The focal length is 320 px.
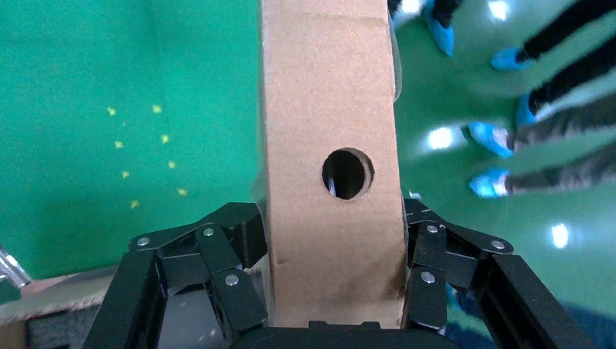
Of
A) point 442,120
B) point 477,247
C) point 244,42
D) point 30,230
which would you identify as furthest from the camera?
point 442,120

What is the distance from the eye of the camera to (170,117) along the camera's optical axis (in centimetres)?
56.8

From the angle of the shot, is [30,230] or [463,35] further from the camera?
[463,35]

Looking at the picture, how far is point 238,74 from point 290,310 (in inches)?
22.71

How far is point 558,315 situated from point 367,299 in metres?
0.054

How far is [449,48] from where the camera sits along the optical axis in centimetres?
146.0

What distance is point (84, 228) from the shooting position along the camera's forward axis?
1.672 ft

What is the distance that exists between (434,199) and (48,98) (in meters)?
1.445

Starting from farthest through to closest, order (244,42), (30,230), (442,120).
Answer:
(442,120), (244,42), (30,230)

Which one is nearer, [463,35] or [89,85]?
[89,85]

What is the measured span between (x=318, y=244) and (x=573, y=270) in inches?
85.13

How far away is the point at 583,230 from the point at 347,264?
222.9 centimetres

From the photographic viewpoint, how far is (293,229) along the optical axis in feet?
0.353

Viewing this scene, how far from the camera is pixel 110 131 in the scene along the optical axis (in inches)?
21.08

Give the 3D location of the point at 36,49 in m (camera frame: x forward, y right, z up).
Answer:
(0.513, -0.447, 0.209)

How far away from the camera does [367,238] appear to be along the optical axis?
112mm

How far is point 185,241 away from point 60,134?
21.81 inches

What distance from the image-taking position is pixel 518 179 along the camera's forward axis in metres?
1.613

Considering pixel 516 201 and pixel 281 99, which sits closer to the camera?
pixel 281 99

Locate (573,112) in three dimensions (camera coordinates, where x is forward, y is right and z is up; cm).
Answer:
(137.5, 115.5, 28.8)

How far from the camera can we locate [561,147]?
1.715 metres

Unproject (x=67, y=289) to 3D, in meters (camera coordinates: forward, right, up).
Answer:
(0.364, -0.281, -0.129)

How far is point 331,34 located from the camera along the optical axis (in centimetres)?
11.3
